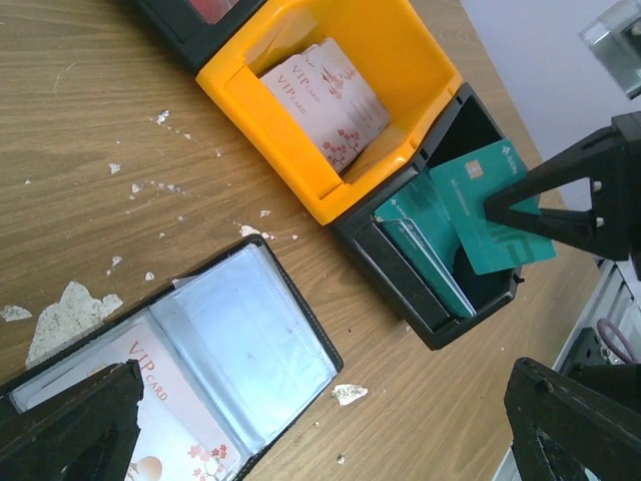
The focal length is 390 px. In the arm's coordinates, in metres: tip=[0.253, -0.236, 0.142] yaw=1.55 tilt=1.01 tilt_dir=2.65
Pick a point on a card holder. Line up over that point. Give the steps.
Card holder: pixel (240, 342)
Where the gripper would land: (172, 401)
Offset right in the picture ≈ 0.032 m
Offset up in the picture ≈ 0.031 m
Picture right, in the arm's axes = (cos(yaw), sin(yaw)) = (cos(1.55), sin(1.55)) = (0.021, 1.000)
Picture up, in the arm's axes = (-sin(yaw), cos(yaw)) = (-1.000, 0.021)
Move = offset right × picture right + offset up × picture up = 0.032 × (0.021, 1.000) + 0.031 × (-1.000, 0.021) = (-0.030, 0.033) m
New position = tip + move = (0.253, -0.236) + (-0.030, 0.033) = (0.223, -0.203) m
Length of the move = √((-0.030)² + 0.033²) = 0.045 m
Lined up before the move (within 0.02 m)? 0.045 ≥ 0.02, so no
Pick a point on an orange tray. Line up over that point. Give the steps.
Orange tray: pixel (422, 50)
Where the gripper would land: (172, 401)
Offset right in the picture ≈ 0.144 m
Offset up in the picture ≈ 0.262 m
Picture right, in the arm's axes = (cos(yaw), sin(yaw)) = (cos(1.55), sin(1.55)) = (0.021, 1.000)
Picture up, in the arm's axes = (-sin(yaw), cos(yaw)) = (-1.000, 0.021)
Move = offset right × picture right + offset up × picture up = 0.144 × (0.021, 1.000) + 0.262 × (-1.000, 0.021) = (-0.259, 0.150) m
New position = tip + move = (0.253, -0.236) + (-0.259, 0.150) = (-0.006, -0.086) m
Length of the move = √((-0.259)² + 0.150²) = 0.299 m
Lined up before the move (within 0.02 m)? 0.299 ≥ 0.02, so no
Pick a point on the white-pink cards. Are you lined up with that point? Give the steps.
White-pink cards: pixel (327, 101)
Where the gripper would land: (172, 401)
Offset right in the picture ≈ 0.084 m
Offset up in the picture ≈ 0.216 m
Picture right, in the arm's axes = (cos(yaw), sin(yaw)) = (cos(1.55), sin(1.55)) = (0.021, 1.000)
Picture up, in the arm's axes = (-sin(yaw), cos(yaw)) = (-1.000, 0.021)
Move = offset right × picture right + offset up × picture up = 0.084 × (0.021, 1.000) + 0.216 × (-1.000, 0.021) = (-0.214, 0.089) m
New position = tip + move = (0.253, -0.236) + (-0.214, 0.089) = (0.039, -0.147) m
Length of the move = √((-0.214)² + 0.089²) = 0.232 m
Lined up (within 0.02 m)? 0.232 ≥ 0.02, so no
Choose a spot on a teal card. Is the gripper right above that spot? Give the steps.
Teal card: pixel (502, 249)
Where the gripper would land: (172, 401)
Offset right in the picture ≈ 0.183 m
Offset up in the picture ≈ 0.094 m
Picture right, in the arm's axes = (cos(yaw), sin(yaw)) = (cos(1.55), sin(1.55)) = (0.021, 1.000)
Picture up, in the arm's axes = (-sin(yaw), cos(yaw)) = (-1.000, 0.021)
Move = offset right × picture right + offset up × picture up = 0.183 × (0.021, 1.000) + 0.094 × (-1.000, 0.021) = (-0.090, 0.185) m
New position = tip + move = (0.253, -0.236) + (-0.090, 0.185) = (0.163, -0.051) m
Length of the move = √((-0.090)² + 0.185²) = 0.206 m
Lined up (within 0.02 m)? 0.206 ≥ 0.02, so no
